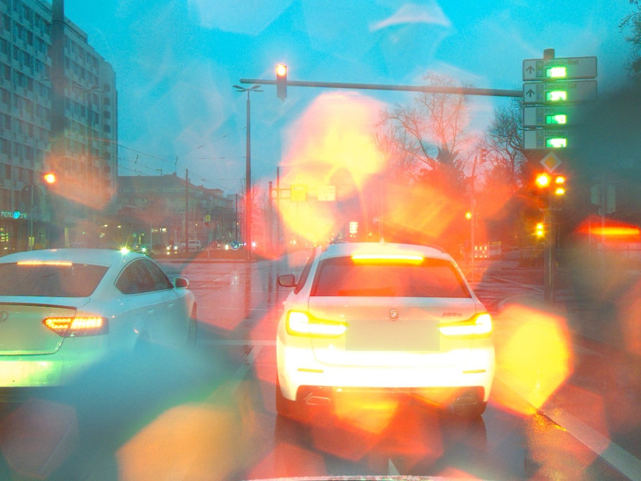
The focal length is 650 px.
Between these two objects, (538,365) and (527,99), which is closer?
(538,365)

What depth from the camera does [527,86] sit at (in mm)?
16173

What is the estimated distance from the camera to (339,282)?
4.96 m

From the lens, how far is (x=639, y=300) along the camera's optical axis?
1541 cm

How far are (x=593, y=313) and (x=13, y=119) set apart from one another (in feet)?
262

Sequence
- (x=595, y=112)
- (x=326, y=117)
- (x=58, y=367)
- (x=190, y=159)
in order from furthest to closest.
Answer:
1. (x=326, y=117)
2. (x=190, y=159)
3. (x=595, y=112)
4. (x=58, y=367)

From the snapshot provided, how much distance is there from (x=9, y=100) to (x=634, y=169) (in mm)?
78769

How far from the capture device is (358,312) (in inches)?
191

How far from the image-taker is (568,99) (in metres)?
16.0

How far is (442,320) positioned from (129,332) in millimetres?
2662

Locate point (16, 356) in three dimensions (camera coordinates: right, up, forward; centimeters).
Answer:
(-233, -85, 506)

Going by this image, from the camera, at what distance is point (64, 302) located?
17.2ft

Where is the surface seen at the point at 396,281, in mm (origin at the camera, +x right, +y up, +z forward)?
(576, -294, 4876)

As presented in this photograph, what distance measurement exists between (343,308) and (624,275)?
1312 centimetres

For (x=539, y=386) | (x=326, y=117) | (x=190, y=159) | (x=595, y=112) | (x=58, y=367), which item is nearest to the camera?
(x=539, y=386)

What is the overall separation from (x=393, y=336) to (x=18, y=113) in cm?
8620

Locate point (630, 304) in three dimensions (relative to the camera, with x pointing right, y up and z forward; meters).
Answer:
(7.46, -1.47, 15.31)

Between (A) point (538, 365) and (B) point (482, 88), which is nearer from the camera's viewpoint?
(A) point (538, 365)

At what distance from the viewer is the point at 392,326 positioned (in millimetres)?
4844

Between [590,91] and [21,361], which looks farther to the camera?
[590,91]

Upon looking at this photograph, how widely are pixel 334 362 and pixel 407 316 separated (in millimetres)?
638

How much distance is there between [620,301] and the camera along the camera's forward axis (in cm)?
1551

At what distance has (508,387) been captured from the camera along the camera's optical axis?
4.76 m
